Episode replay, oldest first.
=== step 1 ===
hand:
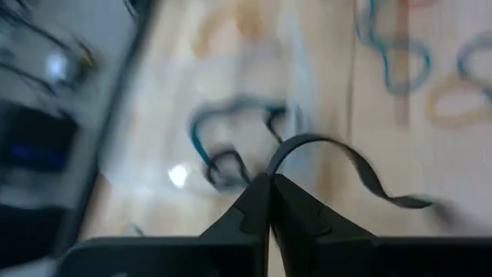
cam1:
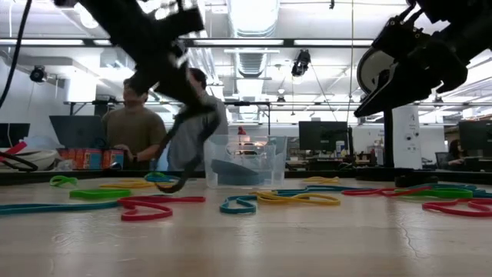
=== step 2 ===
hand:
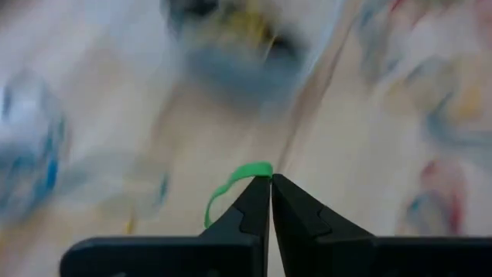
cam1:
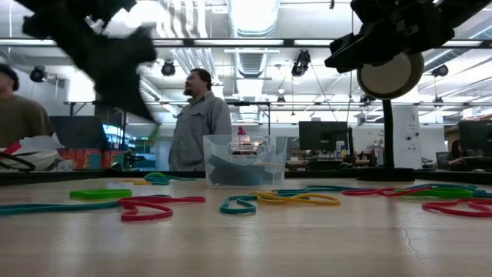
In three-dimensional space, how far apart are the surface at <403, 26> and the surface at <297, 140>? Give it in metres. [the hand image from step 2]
0.20 metres.
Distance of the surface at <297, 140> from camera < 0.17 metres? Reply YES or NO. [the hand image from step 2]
NO.
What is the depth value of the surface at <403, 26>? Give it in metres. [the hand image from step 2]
0.29 metres.
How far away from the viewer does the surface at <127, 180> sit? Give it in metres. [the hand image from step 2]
0.20 metres.
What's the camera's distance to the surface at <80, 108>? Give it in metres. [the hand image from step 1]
2.55 metres.
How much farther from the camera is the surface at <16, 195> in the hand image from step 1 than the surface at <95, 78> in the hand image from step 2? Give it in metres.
2.10 metres.
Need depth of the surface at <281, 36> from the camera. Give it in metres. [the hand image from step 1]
0.29 metres.
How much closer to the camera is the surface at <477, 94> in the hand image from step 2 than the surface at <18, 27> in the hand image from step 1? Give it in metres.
2.74 metres.
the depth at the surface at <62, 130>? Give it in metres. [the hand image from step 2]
0.22 metres.
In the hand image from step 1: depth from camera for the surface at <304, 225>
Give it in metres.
0.06 metres.
